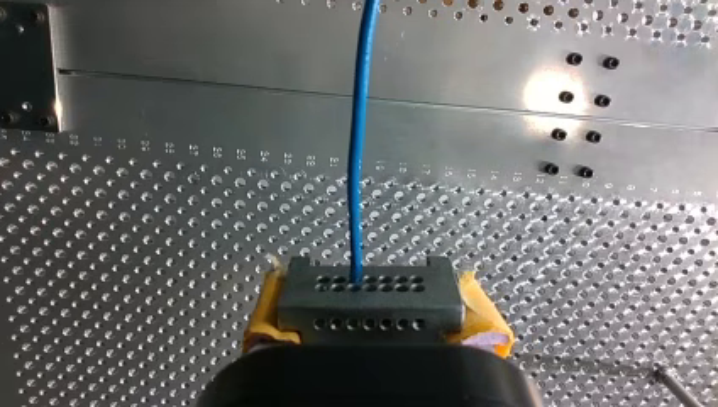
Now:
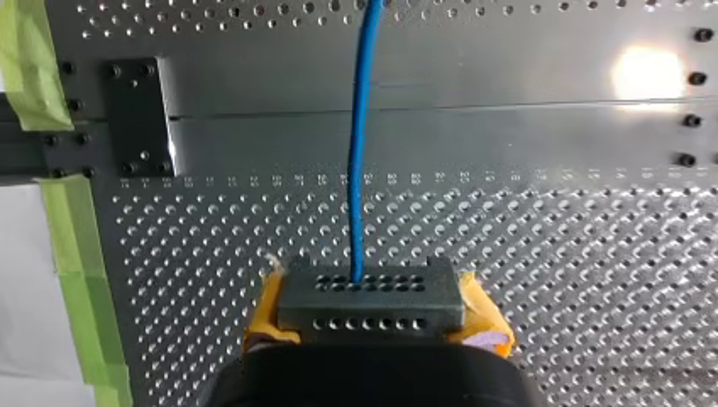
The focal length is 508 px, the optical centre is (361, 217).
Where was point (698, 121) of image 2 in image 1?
[563, 135]
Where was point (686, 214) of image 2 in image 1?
[547, 217]
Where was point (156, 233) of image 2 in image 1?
[35, 189]
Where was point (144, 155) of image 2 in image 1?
[26, 106]
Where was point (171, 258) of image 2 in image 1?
[51, 217]
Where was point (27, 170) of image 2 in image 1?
out of view
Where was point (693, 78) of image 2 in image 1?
[562, 96]
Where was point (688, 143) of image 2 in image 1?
[553, 154]
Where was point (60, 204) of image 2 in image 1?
out of view
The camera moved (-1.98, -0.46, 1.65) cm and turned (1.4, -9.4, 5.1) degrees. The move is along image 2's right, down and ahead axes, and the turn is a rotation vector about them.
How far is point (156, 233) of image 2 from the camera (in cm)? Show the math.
Same point in image 1: (35, 189)
Lens distortion: small
Corrected for the turn = (35, 189) rotated by (-1.4, 9.4, -5.1) degrees = (142, 226)
Shift in x = 142 - 156 = -14 px
Pixels from centre = 142 - 361 = -219 px
Depth = (focal length · move right - pixels from centre · move ahead) / shift = (508 · (-1.98) - (-219) · 1.65) / (-14) = (-1005.84 - (-361.35)) / (-14) = -644.49 / (-14) = 46.0 cm
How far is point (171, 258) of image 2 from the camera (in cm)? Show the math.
Same point in image 1: (51, 217)
Lens distortion: small
Corrected for the turn = (51, 217) rotated by (-1.4, 9.4, -5.1) degrees = (157, 251)
Shift in x = 157 - 171 = -14 px
Pixels from centre = 157 - 361 = -204 px
Depth = (focal length · move right - pixels from centre · move ahead) / shift = (508 · (-1.98) - (-204) · 1.65) / (-14) = (-1005.84 - (-336.6)) / (-14) = -669.24 / (-14) = 47.8 cm
